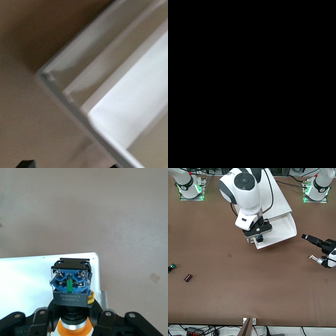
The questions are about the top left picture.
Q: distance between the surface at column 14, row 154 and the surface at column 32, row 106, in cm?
About 11 cm.
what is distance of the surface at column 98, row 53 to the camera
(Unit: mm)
About 470 mm.
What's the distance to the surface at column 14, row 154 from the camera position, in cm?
About 57 cm.
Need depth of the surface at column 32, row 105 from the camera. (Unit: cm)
About 52 cm.
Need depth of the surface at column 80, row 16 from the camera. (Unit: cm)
About 47 cm.
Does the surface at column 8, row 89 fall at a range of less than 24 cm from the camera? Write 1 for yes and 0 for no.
0
